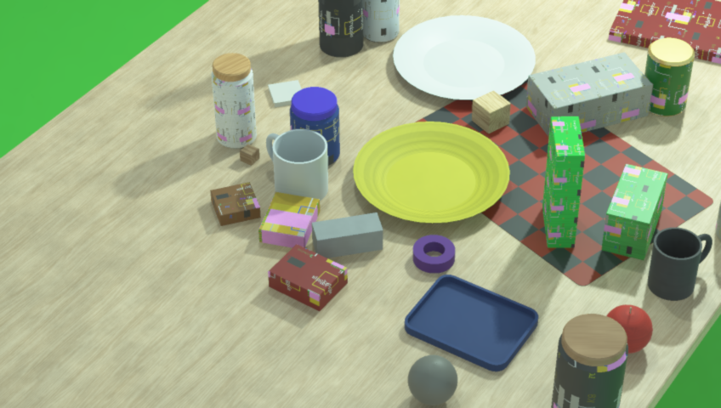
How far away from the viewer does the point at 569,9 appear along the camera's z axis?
2783 millimetres

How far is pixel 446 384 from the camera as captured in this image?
2053 mm

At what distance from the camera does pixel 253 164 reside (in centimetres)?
246.9

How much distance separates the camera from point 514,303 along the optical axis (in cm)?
221.6

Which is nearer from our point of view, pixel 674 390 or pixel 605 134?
pixel 605 134

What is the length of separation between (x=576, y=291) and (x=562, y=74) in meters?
0.437

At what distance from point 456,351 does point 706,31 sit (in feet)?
2.857

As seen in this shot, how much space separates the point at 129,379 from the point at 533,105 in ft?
2.706

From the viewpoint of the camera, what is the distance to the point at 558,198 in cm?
225.4

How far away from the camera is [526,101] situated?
2563 mm

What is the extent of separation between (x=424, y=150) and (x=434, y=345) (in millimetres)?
418

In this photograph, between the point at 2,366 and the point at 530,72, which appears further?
the point at 530,72

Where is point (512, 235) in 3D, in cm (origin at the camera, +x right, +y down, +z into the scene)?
(22.7, 4.6, 234.1)

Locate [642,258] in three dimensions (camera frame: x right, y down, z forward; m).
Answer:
(0.413, 0.080, 2.296)

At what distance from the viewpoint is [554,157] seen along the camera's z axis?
2225mm

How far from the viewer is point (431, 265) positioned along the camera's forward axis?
2.272m
